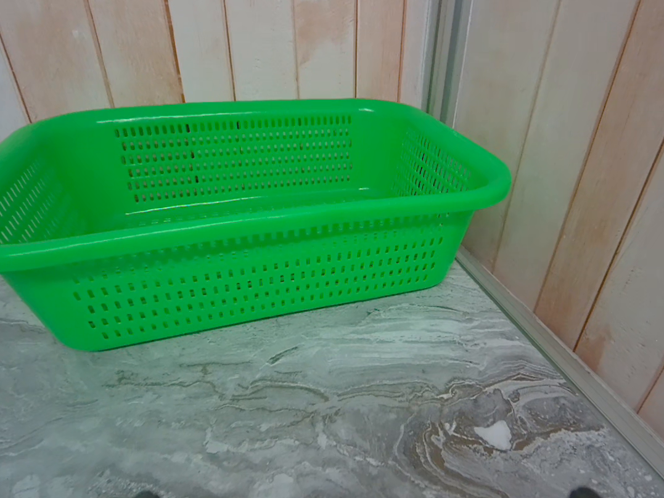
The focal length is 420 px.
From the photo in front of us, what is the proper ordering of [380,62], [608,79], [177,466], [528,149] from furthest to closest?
[380,62], [528,149], [608,79], [177,466]

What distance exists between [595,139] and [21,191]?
43.9 cm

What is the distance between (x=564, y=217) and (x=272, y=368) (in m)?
0.279

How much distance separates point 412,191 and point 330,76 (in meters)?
0.153

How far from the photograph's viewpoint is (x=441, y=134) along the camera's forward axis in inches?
15.31

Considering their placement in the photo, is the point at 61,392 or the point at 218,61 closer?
the point at 61,392

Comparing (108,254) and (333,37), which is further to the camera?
(333,37)

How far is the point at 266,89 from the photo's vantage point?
0.462 m

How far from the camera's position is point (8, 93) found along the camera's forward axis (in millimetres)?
407

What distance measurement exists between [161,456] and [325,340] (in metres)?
0.123

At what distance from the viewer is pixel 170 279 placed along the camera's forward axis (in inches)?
10.31

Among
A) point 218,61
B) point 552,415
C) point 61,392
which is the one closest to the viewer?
point 552,415

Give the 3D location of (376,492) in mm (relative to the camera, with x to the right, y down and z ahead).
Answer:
(23, 119, 207)

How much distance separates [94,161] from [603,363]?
0.493 metres

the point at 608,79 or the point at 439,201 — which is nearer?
the point at 439,201

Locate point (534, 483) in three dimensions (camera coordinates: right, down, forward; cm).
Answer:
(10.9, 11.8, 20.8)

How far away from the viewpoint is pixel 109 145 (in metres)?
0.425

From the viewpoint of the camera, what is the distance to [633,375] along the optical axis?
0.303 metres

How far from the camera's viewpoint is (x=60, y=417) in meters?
0.251

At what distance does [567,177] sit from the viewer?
0.351 meters

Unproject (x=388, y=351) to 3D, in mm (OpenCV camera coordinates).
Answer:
(40, 69, 291)

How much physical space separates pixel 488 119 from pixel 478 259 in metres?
0.148

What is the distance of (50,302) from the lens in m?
0.251
